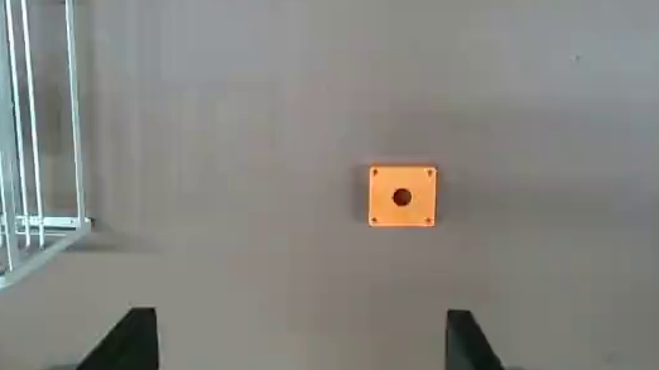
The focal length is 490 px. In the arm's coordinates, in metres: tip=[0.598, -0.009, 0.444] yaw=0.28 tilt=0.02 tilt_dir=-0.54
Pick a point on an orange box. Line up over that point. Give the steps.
Orange box: pixel (402, 190)
Where the gripper would land: (324, 147)
Gap right in the picture ≈ 0.092 m
Gap up in the picture ≈ -0.048 m
Picture right, in the arm's axes = (cos(yaw), sin(yaw)) = (cos(0.28), sin(0.28)) = (0.961, 0.276)
Picture up, in the arm's axes = (-sin(yaw), cos(yaw)) = (-0.276, 0.961)
Move = gap right · picture right + gap up · picture up = 0.092 · (0.961, 0.276) + (-0.048) · (-0.276, 0.961) = (0.102, -0.021) m
Target = tip + move = (0.598, -0.009) + (0.102, -0.021) = (0.700, -0.030) m
Length of the move = √(0.102² + (-0.021)²) = 0.104 m
Lined up already (within 0.02 m)? 0.104 ≥ 0.02, so no
